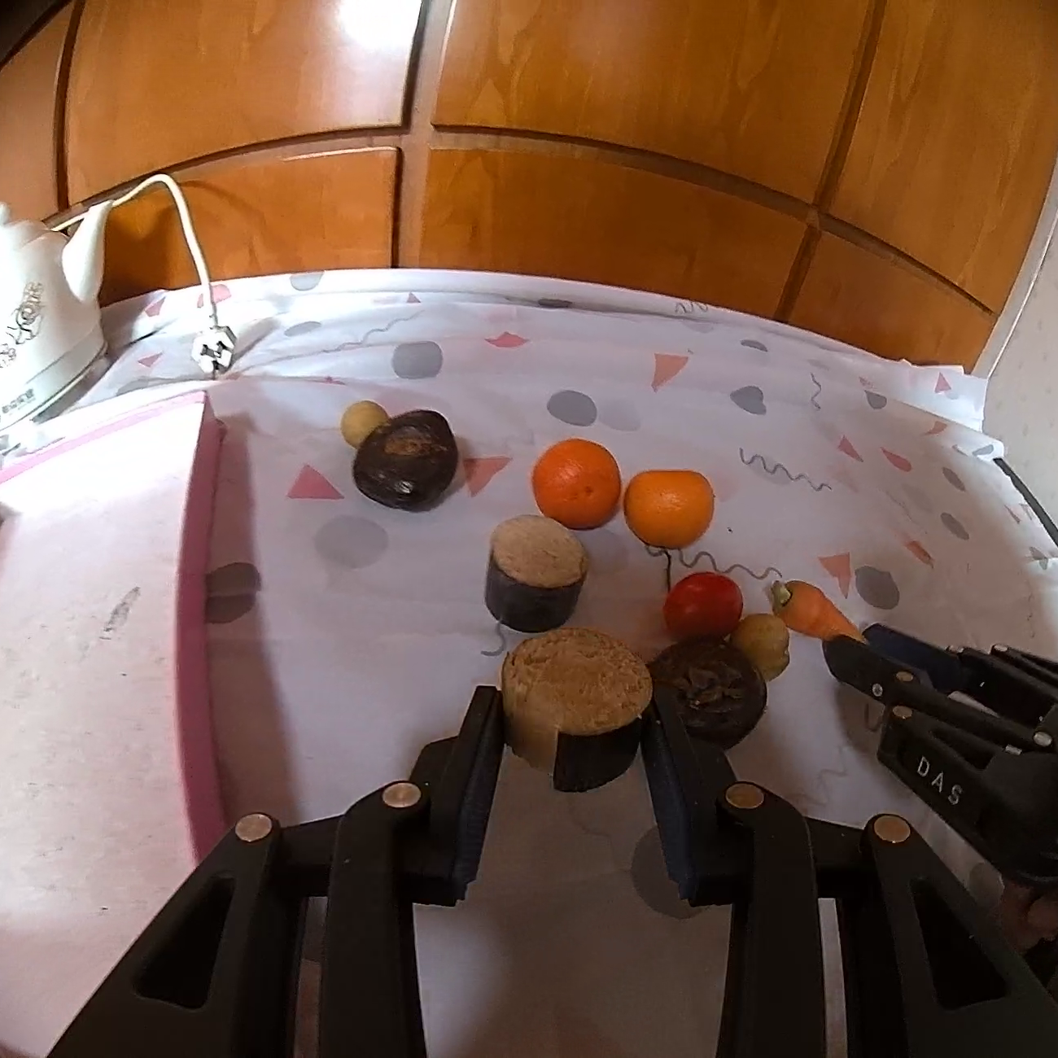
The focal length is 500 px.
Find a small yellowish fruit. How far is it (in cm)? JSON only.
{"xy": [761, 637], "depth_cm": 17.2}
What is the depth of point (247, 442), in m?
0.216
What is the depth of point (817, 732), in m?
0.171
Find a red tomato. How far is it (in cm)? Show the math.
Position in the image: (702, 604)
Opposite edges: (663, 608), (742, 603)
Size in pixels = √((742 - 663)² + (608 - 603)²) = 79 px
Actual size ≈ 3.0 cm
Distance from the camera = focal length · actual size / size in pixels = 500 · 3.0 / 79 = 19.0 cm
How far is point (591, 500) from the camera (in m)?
0.209
